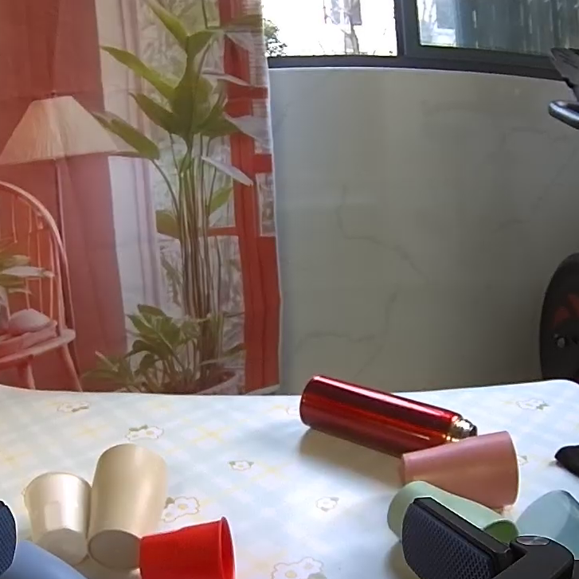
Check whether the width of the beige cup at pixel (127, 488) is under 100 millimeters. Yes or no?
Yes
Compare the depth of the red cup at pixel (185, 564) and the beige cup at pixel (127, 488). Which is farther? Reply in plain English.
The farther one is the beige cup.
